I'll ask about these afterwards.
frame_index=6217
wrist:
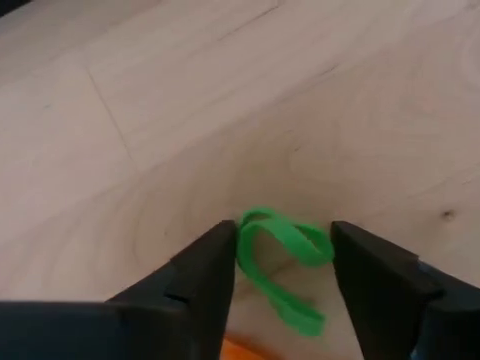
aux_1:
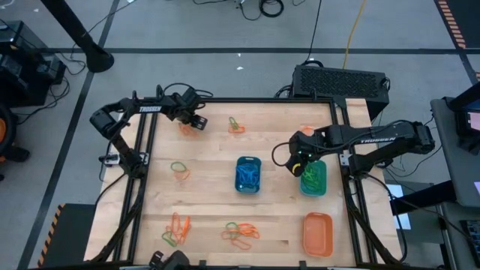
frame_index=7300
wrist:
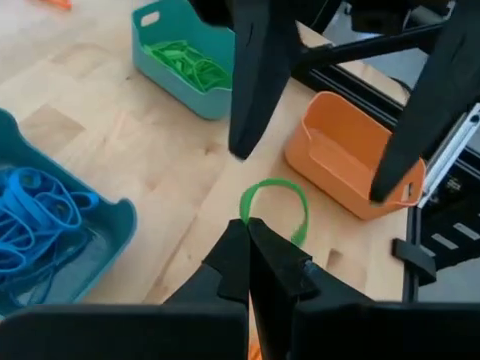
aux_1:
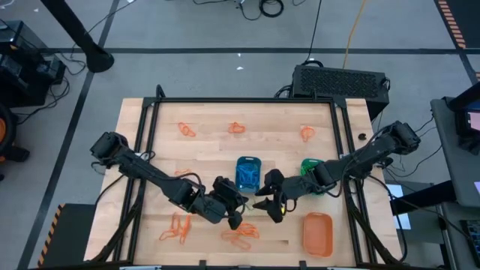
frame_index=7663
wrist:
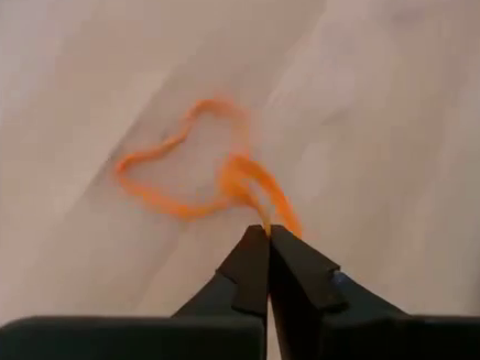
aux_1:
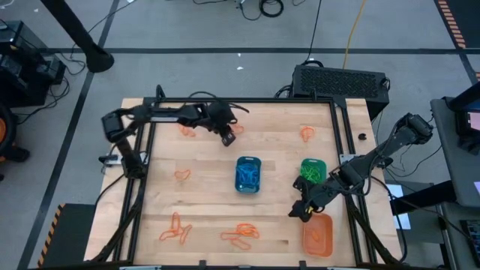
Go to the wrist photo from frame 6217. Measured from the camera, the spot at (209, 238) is 0.089 metres away.
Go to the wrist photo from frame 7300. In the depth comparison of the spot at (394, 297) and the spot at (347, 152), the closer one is the spot at (394, 297).
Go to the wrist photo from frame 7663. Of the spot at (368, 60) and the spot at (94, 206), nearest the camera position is the spot at (94, 206).
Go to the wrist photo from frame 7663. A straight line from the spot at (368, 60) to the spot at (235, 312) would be 0.171 metres long.
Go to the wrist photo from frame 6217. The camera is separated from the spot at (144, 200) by 0.110 metres.
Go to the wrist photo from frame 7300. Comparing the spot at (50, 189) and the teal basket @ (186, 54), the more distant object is the teal basket @ (186, 54).
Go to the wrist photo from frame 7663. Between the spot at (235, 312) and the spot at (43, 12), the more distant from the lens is the spot at (43, 12).
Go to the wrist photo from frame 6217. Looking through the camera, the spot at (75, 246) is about 0.112 metres away.
